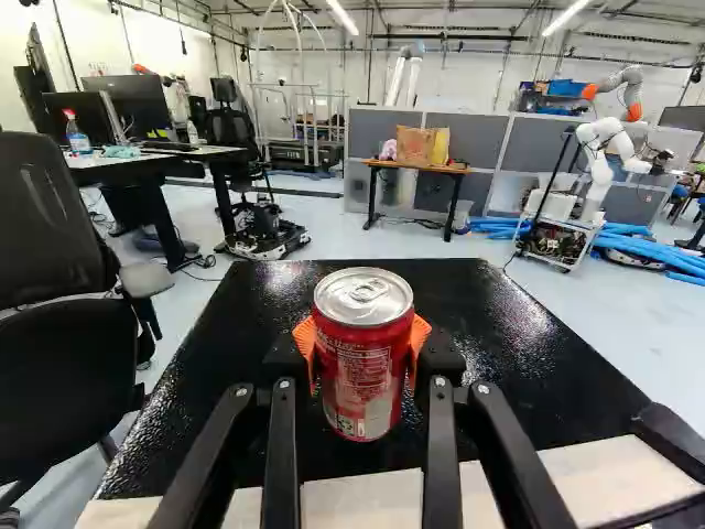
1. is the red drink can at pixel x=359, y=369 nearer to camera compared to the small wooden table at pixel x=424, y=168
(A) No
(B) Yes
(B)
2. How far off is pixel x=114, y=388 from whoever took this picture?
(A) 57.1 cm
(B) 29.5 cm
(A)
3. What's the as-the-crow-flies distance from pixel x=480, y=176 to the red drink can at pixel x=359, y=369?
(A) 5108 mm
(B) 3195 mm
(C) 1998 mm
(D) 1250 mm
(B)
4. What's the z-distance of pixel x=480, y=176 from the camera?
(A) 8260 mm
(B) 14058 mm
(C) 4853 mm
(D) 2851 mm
(D)
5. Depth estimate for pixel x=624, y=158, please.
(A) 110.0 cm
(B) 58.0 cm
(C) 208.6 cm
(C)
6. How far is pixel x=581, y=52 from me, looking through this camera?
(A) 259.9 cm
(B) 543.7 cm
(B)
